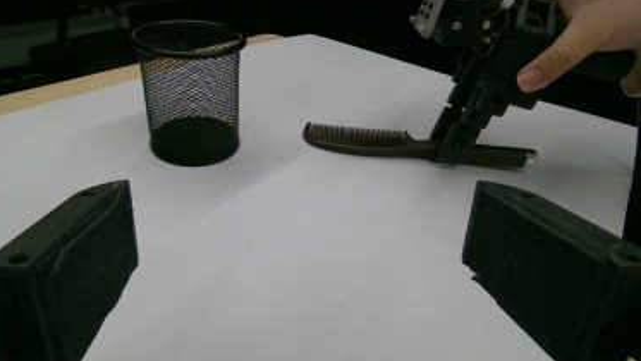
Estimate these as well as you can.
### distance from camera to the comb, in cm? Reply in plain English.
That's 37.1 centimeters.

### Width across the cup, please. Measure in cm. Reply in plain English.
roughly 7.4 centimeters

### the depth at the cup, in cm? Reply in plain English.
About 29.1 centimeters.

### The cup, length end to end, in cm? Reply in plain English.
About 12.9 centimeters.

